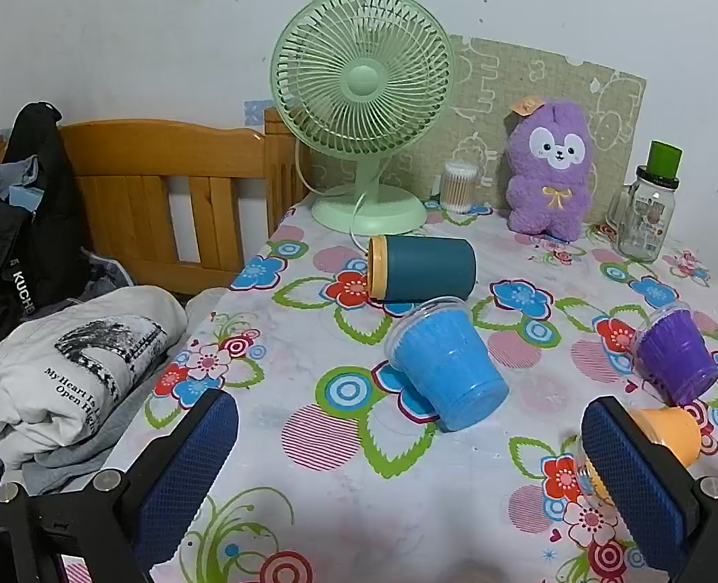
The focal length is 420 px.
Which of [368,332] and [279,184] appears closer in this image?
[368,332]

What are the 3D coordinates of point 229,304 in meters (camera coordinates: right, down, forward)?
(-0.137, 0.014, 0.425)

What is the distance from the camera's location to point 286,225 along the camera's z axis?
58.9 centimetres

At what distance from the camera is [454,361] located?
28.3 cm

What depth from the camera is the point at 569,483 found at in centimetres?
24.7

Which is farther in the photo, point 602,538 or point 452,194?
point 452,194

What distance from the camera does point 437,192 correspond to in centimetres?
68.0

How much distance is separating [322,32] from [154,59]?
0.46 m

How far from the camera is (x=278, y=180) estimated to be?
0.69 m

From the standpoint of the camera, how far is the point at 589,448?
0.10 meters

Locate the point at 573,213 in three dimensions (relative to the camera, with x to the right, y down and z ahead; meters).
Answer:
(0.323, -0.118, 0.563)

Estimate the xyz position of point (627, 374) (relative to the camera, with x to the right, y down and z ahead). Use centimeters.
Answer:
(25.8, 8.5, 33.6)

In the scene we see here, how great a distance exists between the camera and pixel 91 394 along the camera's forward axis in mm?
391

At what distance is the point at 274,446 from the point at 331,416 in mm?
51

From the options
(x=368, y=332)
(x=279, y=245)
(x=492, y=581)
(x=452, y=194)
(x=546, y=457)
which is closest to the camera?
(x=492, y=581)

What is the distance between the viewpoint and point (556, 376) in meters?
0.34

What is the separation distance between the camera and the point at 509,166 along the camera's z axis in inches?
25.66

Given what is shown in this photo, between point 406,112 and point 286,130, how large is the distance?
25.6 centimetres

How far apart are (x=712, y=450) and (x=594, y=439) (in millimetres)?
300

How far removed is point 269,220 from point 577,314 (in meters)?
0.54

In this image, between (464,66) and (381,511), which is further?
(464,66)

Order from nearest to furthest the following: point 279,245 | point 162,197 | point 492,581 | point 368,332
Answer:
point 492,581
point 368,332
point 279,245
point 162,197

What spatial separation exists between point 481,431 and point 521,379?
0.241 ft
